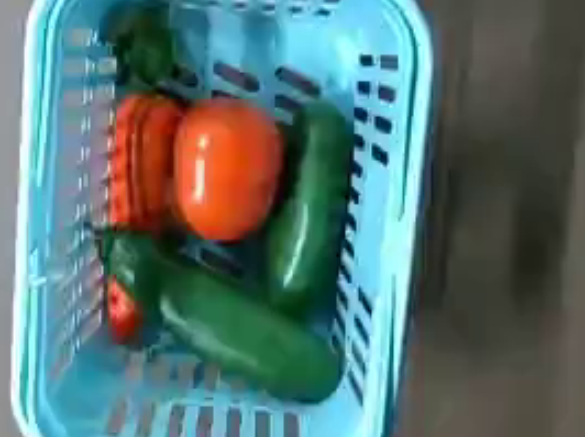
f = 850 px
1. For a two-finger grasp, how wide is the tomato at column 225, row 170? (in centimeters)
6.6
